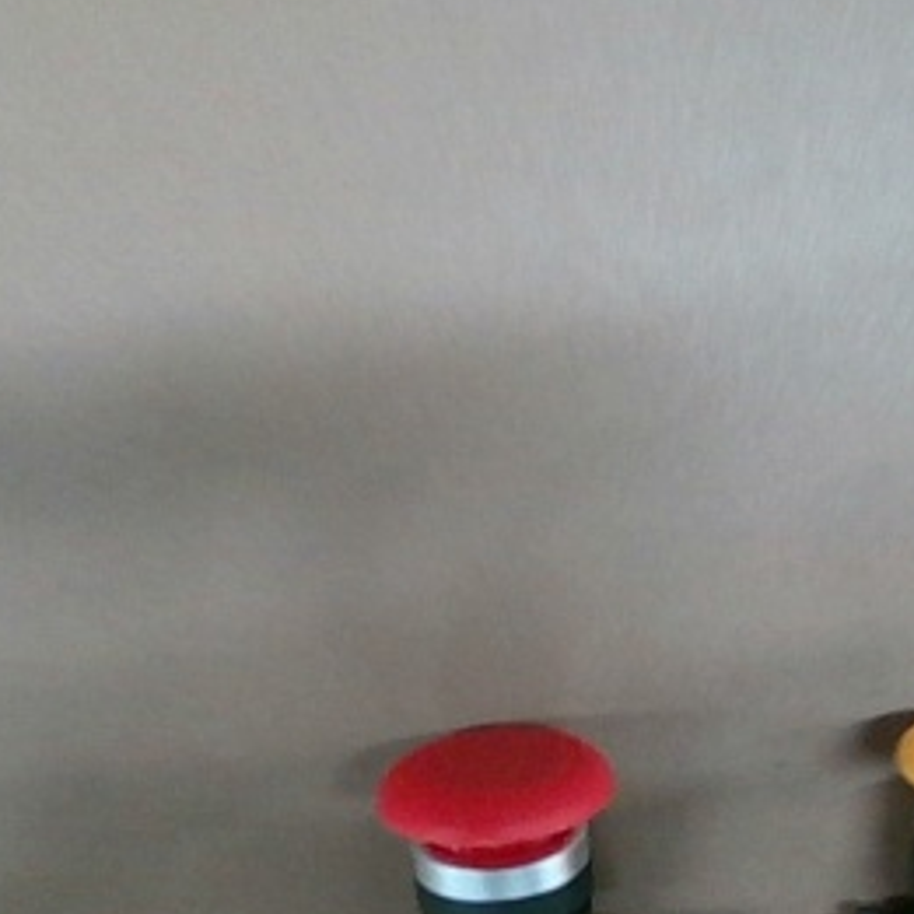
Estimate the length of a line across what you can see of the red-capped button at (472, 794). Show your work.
Physical size ≈ 3.7 cm
Opposite edges: (379, 794), (611, 794)
Apparent size = 611 − 379 = 232 px
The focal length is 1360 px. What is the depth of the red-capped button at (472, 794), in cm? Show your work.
Depth = focal length × physical size ÷ apparent size = 1360 × 3.7 ÷ 232 = 21.7 cm
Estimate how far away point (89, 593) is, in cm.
23.3
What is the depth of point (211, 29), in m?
0.22
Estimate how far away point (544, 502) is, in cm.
22.9
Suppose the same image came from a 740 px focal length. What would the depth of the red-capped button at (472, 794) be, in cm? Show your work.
Depth = focal length × physical size ÷ apparent size = 740 × 3.7 ÷ 232 = 11.8 cm
